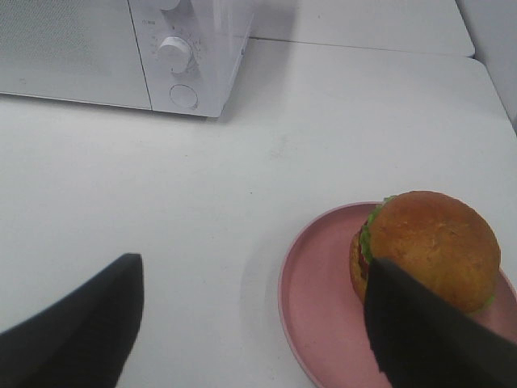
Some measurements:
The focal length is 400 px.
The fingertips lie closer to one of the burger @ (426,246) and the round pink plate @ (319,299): the burger.
